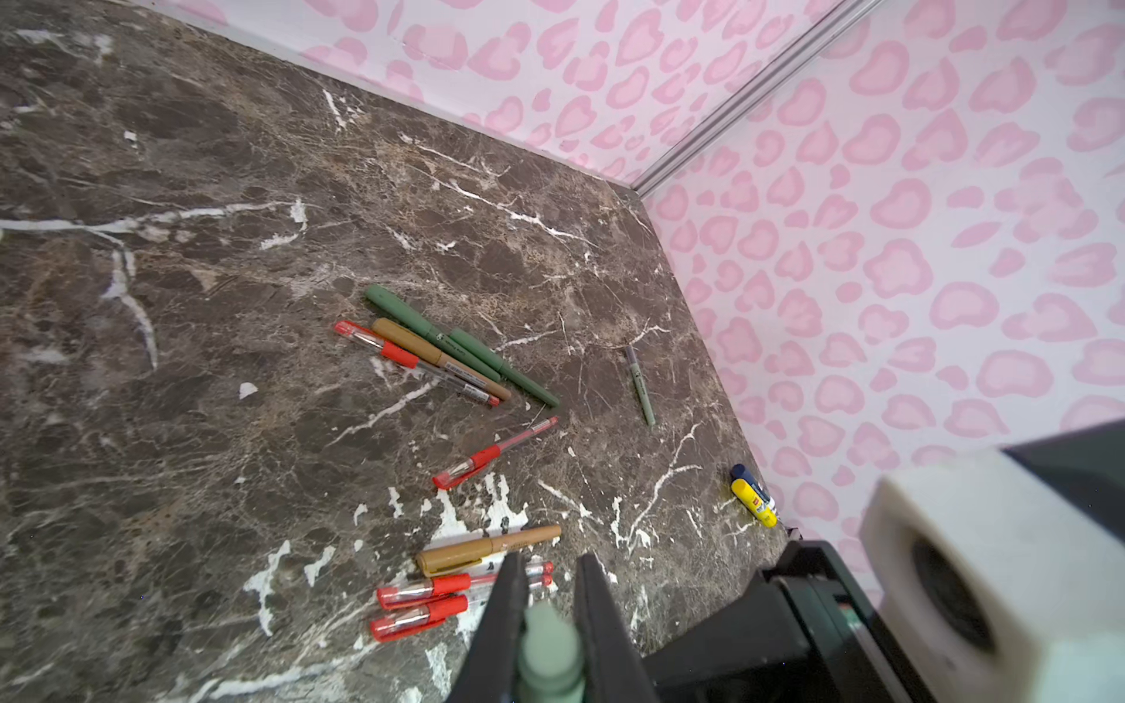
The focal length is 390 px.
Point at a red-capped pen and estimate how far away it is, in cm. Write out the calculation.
Location: (388, 350)
Edges: (337, 323), (496, 405)
Size in pixels = sqrt((496 - 337)**2 + (405 - 323)**2) = 179 px
Physical size ~ 14.7 cm
Distance from the camera = focal length * physical size / size in pixels = 390 * 14.7 / 179 = 32.0 cm
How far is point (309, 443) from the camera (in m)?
0.259
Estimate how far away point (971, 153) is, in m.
0.566
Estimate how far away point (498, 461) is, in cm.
35.5
